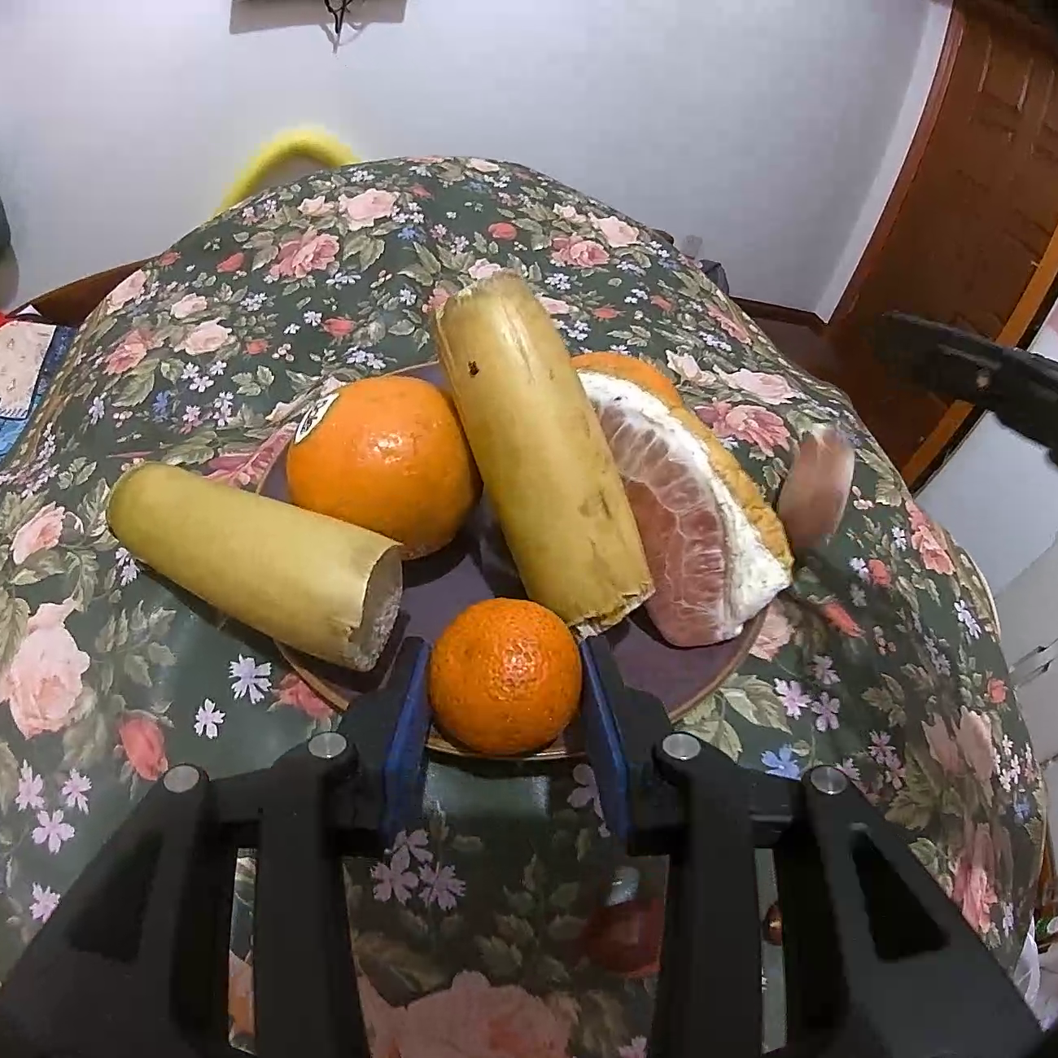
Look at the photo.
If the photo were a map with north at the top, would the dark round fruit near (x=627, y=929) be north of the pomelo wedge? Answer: No
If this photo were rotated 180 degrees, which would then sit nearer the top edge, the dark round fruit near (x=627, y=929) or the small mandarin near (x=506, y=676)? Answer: The dark round fruit
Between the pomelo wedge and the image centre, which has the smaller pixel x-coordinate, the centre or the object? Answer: The centre
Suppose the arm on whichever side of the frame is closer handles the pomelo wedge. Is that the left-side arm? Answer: No
